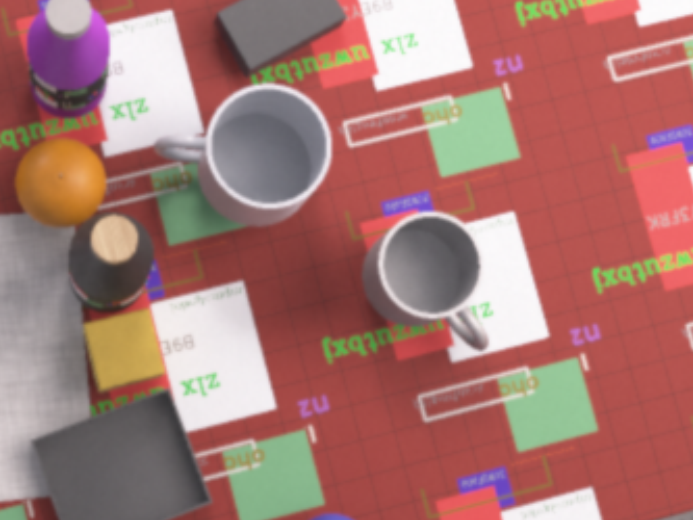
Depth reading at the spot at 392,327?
The camera is 1.53 meters from the spot at 392,327.

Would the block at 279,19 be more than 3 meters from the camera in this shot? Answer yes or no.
No

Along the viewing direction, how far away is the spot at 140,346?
1.45 meters from the camera.

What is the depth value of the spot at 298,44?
Its depth is about 1.52 meters.

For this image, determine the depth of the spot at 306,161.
It's roughly 1.53 meters from the lens.

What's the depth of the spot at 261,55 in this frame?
The spot at 261,55 sits about 1.50 meters away.

